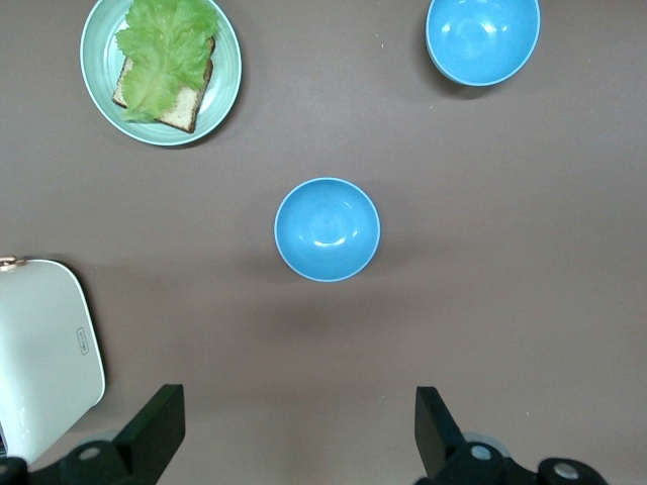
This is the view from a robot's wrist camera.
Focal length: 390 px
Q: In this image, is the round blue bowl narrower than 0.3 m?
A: yes
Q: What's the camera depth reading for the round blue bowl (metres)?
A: roughly 0.536 m
